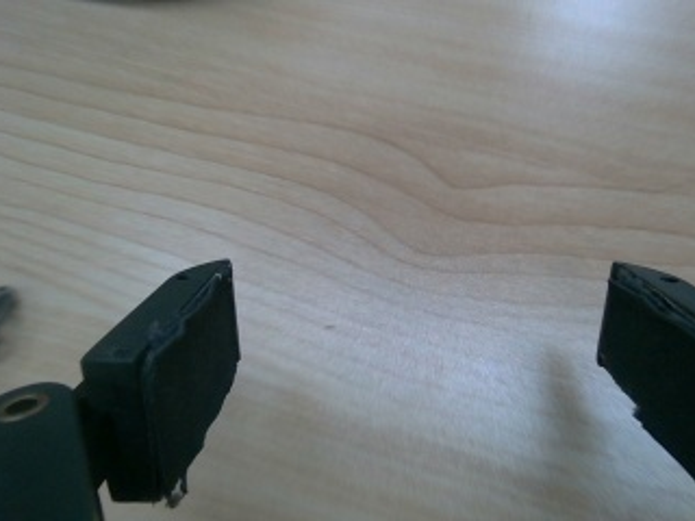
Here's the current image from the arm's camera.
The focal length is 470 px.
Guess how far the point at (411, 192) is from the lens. 14.5 cm
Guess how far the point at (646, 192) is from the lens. 13.4 cm
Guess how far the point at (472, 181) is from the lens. 14.4 cm
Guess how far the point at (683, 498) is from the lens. 9.9 cm
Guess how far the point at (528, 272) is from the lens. 12.8 cm
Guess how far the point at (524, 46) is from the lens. 16.7 cm
